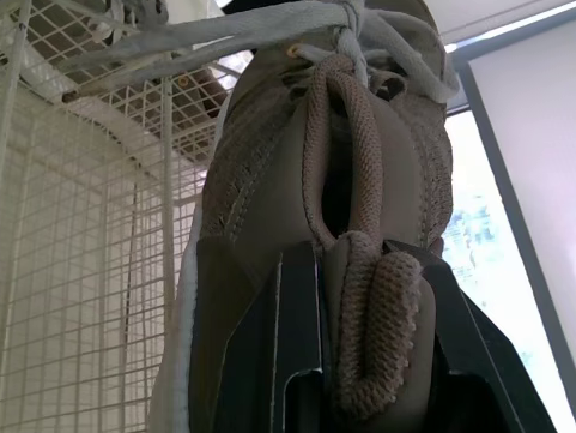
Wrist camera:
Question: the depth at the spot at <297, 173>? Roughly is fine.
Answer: 4 in

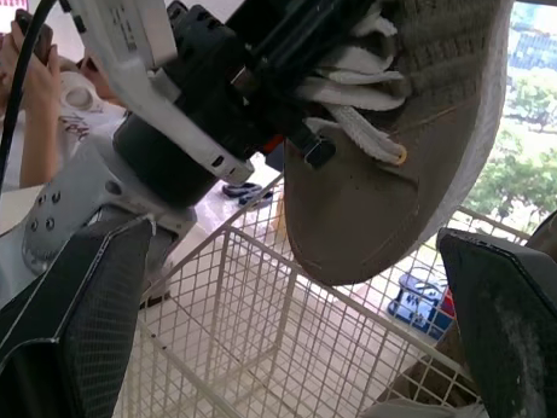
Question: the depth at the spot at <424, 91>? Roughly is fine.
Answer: 6 in

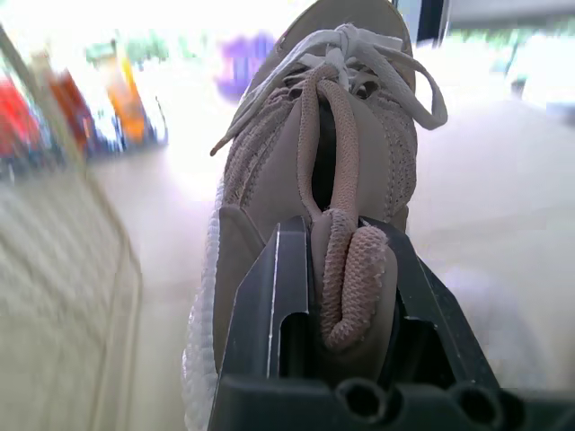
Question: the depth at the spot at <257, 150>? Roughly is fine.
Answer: 4 in

